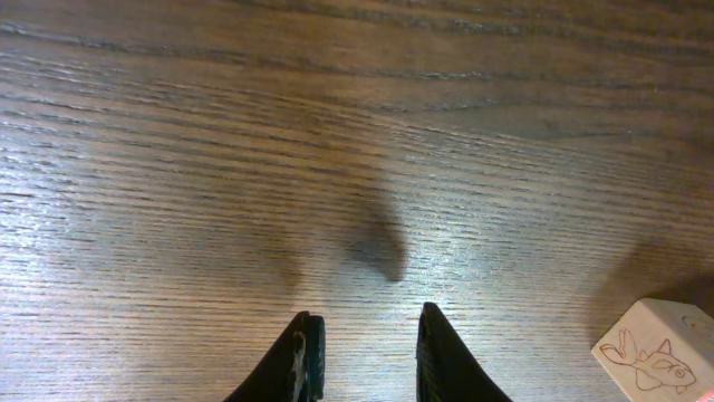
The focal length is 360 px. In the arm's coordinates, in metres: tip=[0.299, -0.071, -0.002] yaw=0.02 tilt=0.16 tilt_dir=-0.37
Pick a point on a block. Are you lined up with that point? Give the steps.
Block: at (653, 352)
Spot straight below the gripper: (349, 300)
Offset right in the image ≈ 0.101 m
Offset up in the image ≈ -0.027 m
Image right, in the arm's axes = (cos(yaw), sin(yaw)) = (cos(0.02), sin(0.02)) = (1.000, 0.020)
Image up, in the arm's axes = (-sin(yaw), cos(yaw)) = (-0.020, 1.000)
Move = offset right × image right + offset up × image up = 0.101 × (1.000, 0.020) + (-0.027) × (-0.020, 1.000) = (0.102, -0.025) m
New position = tip + move = (0.299, -0.071) + (0.102, -0.025) = (0.401, -0.096) m
Length of the move = √(0.102² + (-0.025)²) = 0.105 m
Lined up (within 0.02 m)? 0.105 ≥ 0.02, so no
